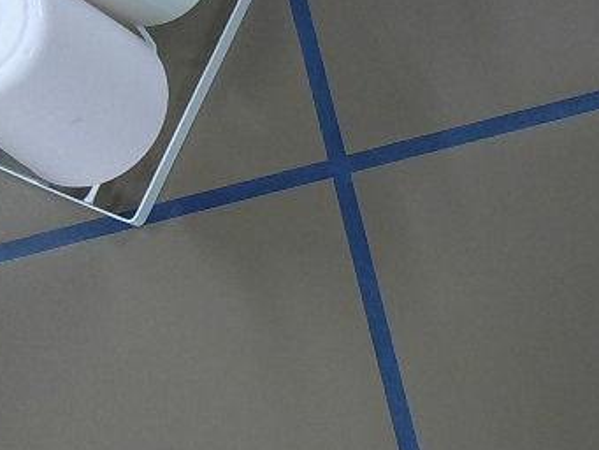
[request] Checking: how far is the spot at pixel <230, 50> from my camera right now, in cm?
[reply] 45.3 cm
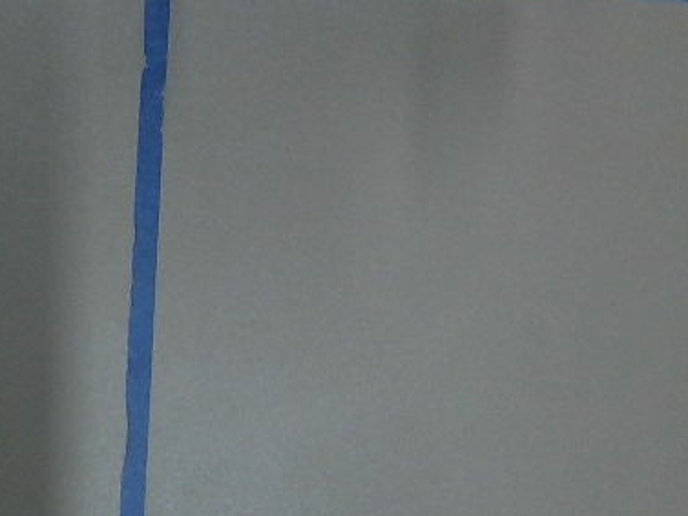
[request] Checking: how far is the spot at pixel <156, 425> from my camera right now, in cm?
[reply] 33.8 cm
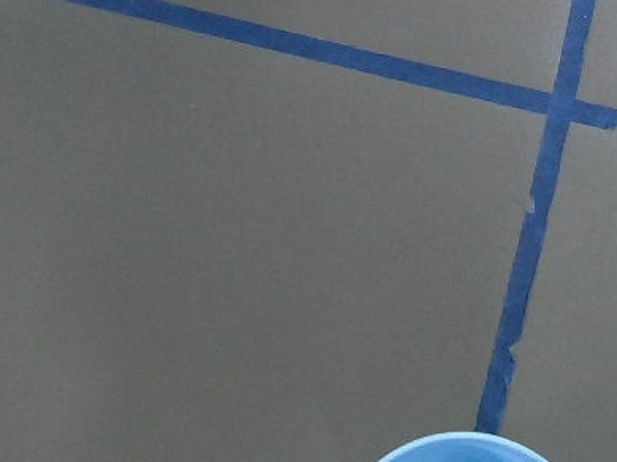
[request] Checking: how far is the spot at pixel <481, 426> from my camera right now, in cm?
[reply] 27.2 cm
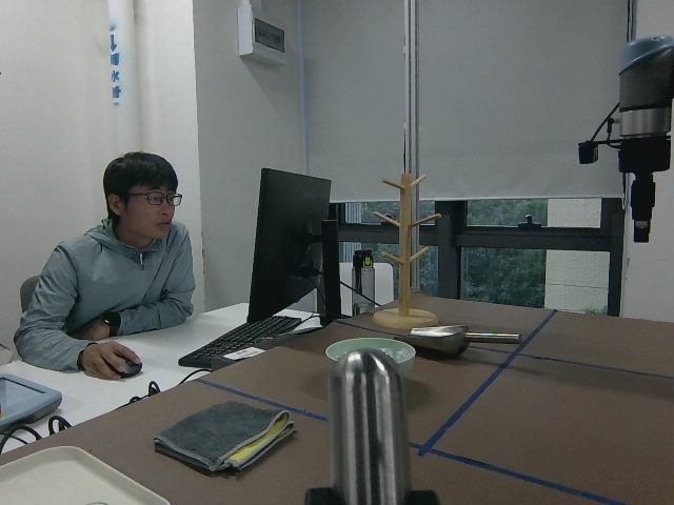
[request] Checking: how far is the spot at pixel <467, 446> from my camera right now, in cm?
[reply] 56.2 cm
